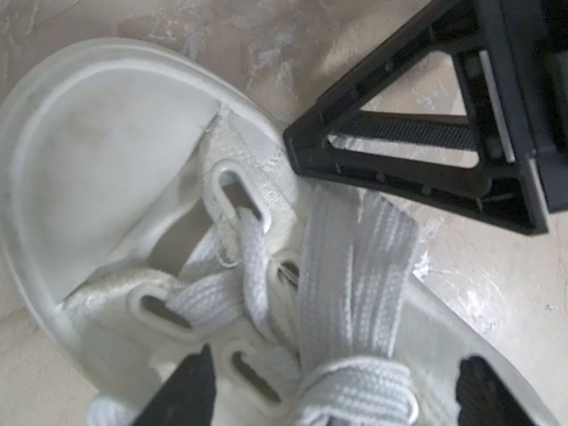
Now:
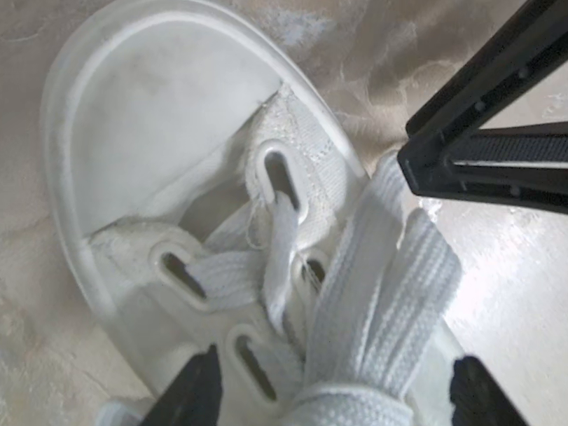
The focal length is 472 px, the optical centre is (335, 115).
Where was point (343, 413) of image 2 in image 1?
moved
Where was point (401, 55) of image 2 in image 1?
hidden
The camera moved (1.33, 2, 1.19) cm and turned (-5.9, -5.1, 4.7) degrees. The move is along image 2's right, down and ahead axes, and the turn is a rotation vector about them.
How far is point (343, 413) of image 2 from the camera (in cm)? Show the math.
Match in image 1: it moved, so can't triangulate
Depth by eye: about 10.5 cm
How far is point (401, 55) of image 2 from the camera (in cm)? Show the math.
Match in image 1: hidden, so can't triangulate
Depth by eye: about 20.3 cm
